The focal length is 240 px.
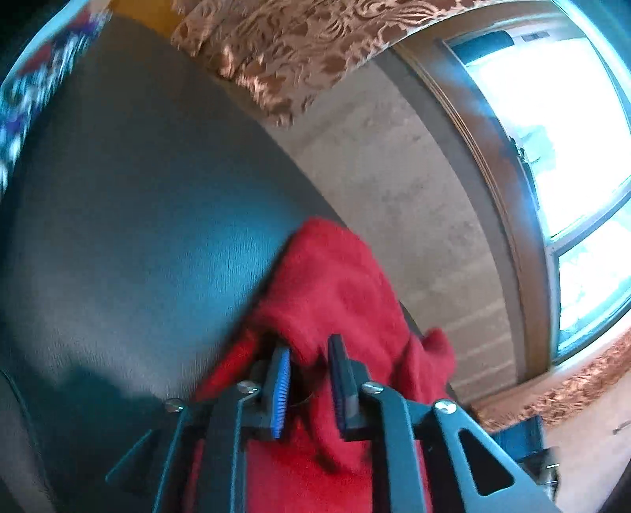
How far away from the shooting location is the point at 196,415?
0.064 meters

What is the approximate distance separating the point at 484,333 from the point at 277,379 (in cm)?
81.5

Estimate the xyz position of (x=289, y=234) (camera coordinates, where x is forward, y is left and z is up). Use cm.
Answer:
(26.3, 2.5, 4.0)

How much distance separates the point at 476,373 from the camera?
725 mm

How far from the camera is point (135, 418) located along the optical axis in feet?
0.267

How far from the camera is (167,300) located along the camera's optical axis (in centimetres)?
12.9

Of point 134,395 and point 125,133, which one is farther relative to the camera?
point 125,133

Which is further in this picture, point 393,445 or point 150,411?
point 150,411

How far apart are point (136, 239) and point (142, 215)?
0.020 m

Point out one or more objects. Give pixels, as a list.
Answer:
- sweater [335,284]

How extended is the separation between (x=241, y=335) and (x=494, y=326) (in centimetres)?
79.5

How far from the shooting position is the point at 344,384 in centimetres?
8.1

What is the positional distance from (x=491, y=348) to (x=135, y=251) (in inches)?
37.78

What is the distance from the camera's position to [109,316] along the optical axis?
95 mm

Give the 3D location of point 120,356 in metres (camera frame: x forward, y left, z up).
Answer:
(0.092, 0.101, -0.045)

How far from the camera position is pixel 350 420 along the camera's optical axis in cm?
6.6

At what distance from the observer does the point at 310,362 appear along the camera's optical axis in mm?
117

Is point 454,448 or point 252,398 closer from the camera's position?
point 454,448
